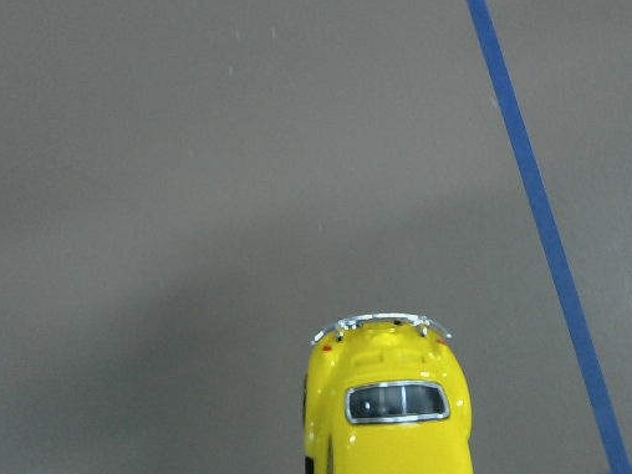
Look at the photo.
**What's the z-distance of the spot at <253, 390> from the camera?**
About 30.0cm.

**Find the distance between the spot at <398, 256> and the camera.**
About 30.3cm.

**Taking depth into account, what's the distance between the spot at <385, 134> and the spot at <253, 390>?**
About 15.1cm.

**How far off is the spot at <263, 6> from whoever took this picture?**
About 31.4cm.

